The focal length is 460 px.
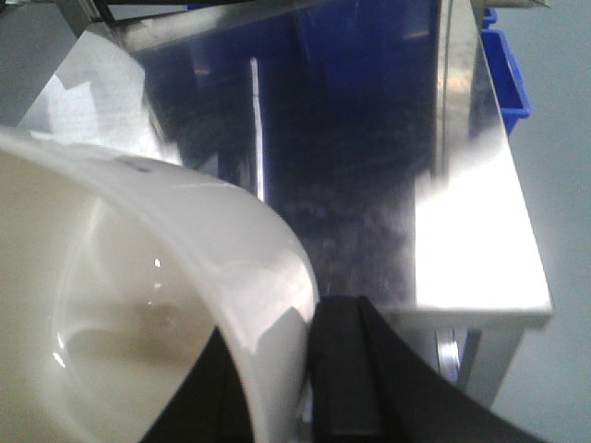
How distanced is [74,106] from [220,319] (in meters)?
0.695

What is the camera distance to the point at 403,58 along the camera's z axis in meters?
0.667

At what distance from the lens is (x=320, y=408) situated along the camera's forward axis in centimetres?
7.7

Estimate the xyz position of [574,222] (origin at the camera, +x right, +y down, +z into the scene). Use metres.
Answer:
(0.841, 0.048, 1.389)

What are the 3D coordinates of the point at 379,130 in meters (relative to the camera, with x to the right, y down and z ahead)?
(0.102, -0.092, 0.551)

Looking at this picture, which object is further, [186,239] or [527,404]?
[527,404]

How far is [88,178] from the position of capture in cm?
8.4

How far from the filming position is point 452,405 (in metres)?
0.070

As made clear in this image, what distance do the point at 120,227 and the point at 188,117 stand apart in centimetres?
48.9

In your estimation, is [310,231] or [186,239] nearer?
[186,239]

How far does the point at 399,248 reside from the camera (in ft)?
1.361

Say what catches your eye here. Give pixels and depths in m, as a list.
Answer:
- bin (138, 285): 0.165 m

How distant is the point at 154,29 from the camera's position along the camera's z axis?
82.9cm

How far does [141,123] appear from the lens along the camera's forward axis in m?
0.630

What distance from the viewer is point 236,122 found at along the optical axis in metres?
0.610

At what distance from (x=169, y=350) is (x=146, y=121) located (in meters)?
0.525

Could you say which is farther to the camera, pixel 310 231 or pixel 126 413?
pixel 310 231

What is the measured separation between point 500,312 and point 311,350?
12.51 inches
